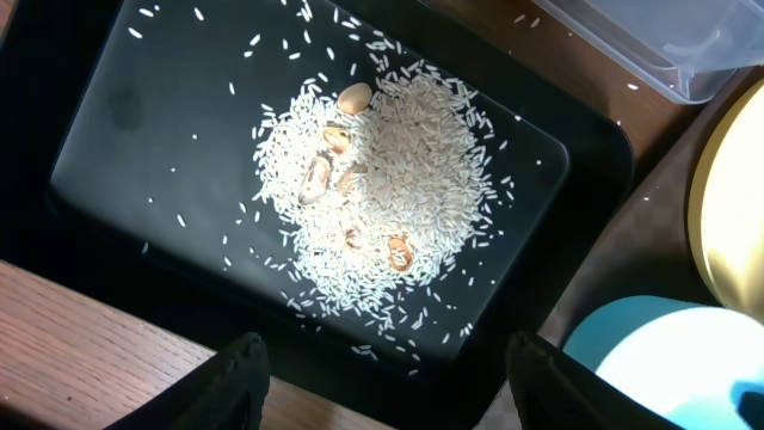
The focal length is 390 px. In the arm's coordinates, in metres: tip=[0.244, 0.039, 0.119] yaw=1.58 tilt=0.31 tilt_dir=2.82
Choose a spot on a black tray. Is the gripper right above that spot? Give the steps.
Black tray: at (69, 246)
Where the gripper would land: (360, 239)
Gap right in the image ~ -0.151 m
Gap up in the image ~ -0.002 m
Image right, in the arm's axes = (cos(yaw), sin(yaw)) = (cos(1.58), sin(1.58)) = (-0.009, 1.000)
Image up, in the arm's axes = (-sin(yaw), cos(yaw)) = (-1.000, -0.009)
Move = gap right * image right + gap up * image up = -0.151 * (-0.009, 1.000) + (-0.002) * (-1.000, -0.009) = (0.003, -0.151) m
New position = tip + move = (0.244, 0.039) + (0.003, -0.151) = (0.247, -0.112) m
Distance to move = sqrt(0.003**2 + (-0.151)**2) = 0.151 m
Lined up (within 0.02 m)? 0.151 >= 0.02, so no
